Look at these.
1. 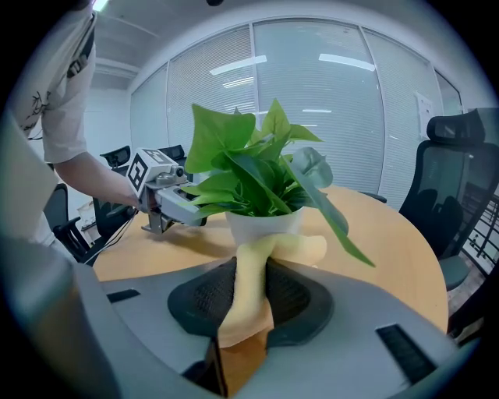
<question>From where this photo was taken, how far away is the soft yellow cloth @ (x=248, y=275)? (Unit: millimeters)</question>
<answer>96 millimetres</answer>
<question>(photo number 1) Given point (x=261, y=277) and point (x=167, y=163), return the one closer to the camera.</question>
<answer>point (x=261, y=277)</answer>
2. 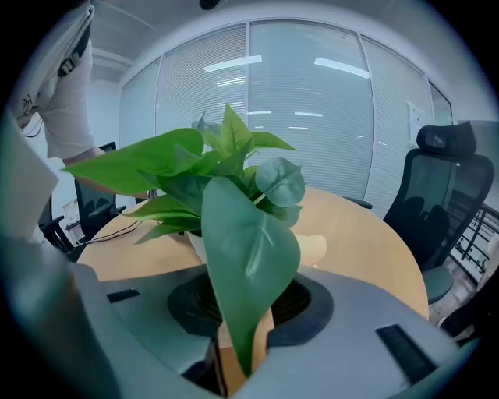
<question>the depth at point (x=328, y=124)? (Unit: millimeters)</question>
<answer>752 millimetres</answer>
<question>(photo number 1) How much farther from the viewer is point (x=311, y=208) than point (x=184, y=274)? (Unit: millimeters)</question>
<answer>285 millimetres</answer>
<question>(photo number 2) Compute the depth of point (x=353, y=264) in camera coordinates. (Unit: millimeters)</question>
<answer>166 millimetres</answer>
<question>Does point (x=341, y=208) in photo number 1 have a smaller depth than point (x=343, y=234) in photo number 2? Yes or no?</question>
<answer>no</answer>
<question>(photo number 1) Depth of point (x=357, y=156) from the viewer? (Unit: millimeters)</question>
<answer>752 millimetres</answer>
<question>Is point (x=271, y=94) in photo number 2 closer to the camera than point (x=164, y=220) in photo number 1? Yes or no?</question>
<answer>no</answer>
